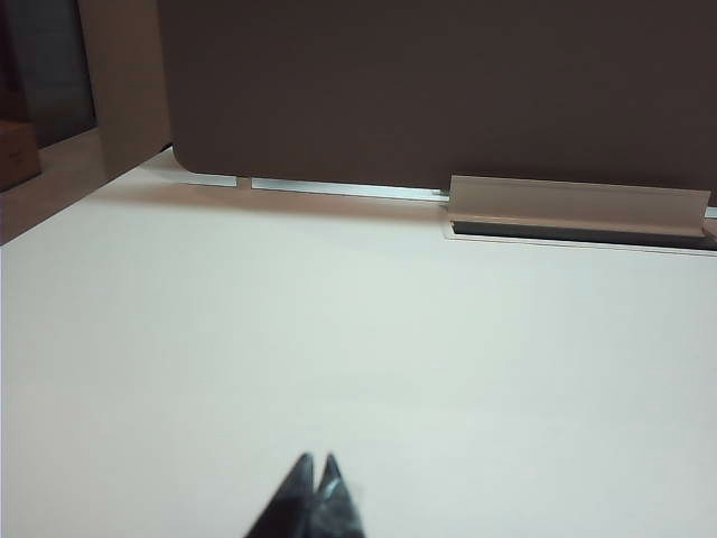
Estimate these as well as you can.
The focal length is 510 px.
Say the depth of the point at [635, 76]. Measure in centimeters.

68.7 centimeters

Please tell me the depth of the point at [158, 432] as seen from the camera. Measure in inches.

13.0 inches

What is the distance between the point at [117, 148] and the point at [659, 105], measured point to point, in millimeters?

2258 millimeters

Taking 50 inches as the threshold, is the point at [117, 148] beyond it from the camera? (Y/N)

Y

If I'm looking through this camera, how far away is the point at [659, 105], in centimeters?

70.3 centimeters

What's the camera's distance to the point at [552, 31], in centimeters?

66.9 centimeters

